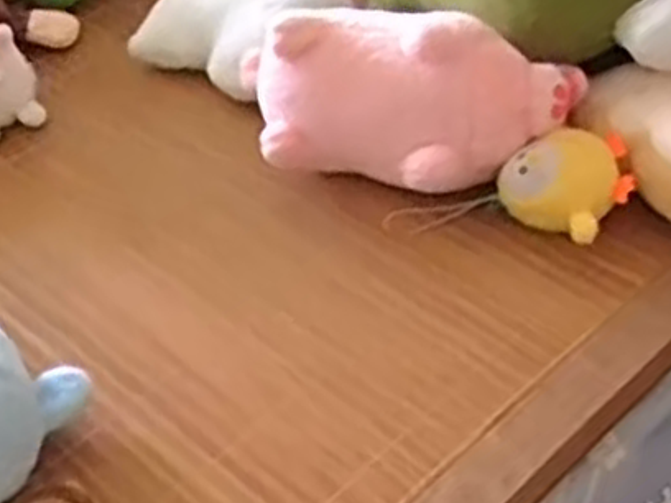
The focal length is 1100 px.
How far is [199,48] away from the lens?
3.006 feet

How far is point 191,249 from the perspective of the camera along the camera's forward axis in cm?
79.0

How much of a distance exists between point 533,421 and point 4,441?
307mm

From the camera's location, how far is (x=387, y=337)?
0.721 meters

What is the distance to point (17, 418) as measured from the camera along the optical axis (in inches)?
24.06

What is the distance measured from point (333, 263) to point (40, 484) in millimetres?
245

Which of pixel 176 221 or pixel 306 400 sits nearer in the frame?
pixel 306 400

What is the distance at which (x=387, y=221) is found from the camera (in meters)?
0.796

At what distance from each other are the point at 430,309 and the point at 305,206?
0.136 metres

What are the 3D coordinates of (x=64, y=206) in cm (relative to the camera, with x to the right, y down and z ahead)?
(-20.4, -3.4, 84.3)

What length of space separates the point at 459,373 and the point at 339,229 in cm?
15.5

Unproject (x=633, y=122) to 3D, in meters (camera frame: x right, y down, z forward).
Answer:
(0.213, -0.092, 0.779)

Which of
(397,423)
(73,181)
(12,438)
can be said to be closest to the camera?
(12,438)

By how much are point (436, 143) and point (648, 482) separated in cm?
27.0

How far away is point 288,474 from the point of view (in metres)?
0.643

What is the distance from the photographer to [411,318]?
0.732 meters

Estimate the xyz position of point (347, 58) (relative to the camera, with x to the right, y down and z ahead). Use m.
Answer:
(0.009, -0.134, 0.768)

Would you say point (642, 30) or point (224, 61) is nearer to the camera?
point (642, 30)

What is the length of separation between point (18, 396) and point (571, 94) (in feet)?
1.401

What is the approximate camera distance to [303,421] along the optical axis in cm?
67.4

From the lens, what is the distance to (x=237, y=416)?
26.82 inches

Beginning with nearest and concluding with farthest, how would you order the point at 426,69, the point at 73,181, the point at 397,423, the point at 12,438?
the point at 12,438 → the point at 397,423 → the point at 426,69 → the point at 73,181

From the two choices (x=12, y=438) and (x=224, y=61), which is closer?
(x=12, y=438)
